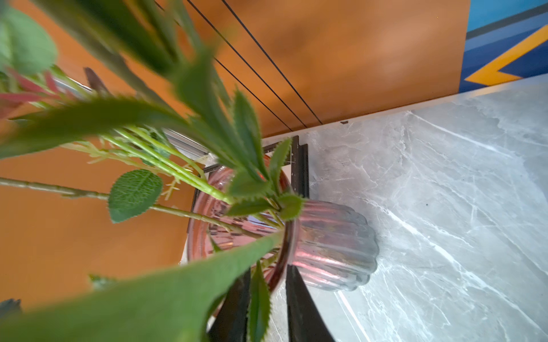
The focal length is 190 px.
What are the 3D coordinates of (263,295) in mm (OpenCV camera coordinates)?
(-2, 52, 84)

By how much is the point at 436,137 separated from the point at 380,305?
0.212m

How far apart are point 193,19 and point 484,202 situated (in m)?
0.392

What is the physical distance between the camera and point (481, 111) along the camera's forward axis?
233 millimetres

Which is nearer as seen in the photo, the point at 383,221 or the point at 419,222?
the point at 419,222

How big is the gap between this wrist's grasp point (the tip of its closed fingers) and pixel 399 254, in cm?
22.2

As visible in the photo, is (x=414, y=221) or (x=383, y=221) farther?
(x=383, y=221)

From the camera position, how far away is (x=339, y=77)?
0.283m

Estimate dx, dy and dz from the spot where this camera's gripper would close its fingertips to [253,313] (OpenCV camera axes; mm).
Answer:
(-6, 5, -17)

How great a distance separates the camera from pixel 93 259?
1.392 ft

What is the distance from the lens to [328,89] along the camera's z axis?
30.8 cm

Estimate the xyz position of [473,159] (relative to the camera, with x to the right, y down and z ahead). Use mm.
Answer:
(240, -8, 223)

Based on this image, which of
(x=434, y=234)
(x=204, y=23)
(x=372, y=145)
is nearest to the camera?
(x=434, y=234)

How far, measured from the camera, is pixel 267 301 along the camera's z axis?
0.275ft

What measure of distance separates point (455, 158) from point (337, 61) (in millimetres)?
185

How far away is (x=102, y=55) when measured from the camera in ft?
0.212

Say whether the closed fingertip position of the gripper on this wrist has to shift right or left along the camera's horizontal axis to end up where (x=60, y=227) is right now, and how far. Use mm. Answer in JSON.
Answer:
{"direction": "left", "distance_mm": 426}

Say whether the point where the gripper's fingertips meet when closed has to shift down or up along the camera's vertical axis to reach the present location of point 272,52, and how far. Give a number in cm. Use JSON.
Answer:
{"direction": "up", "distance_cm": 19.9}

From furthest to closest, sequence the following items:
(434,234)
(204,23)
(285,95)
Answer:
(285,95) > (204,23) > (434,234)

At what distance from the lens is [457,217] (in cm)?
21.6

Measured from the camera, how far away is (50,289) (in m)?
0.374

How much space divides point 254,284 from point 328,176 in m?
0.272

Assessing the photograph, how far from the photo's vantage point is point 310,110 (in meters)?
0.363

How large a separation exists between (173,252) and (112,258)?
0.139 meters

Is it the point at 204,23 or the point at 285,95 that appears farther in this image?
the point at 285,95

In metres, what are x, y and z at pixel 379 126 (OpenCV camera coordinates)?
(0.176, -0.059, 0.304)

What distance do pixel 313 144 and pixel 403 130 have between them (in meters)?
0.142
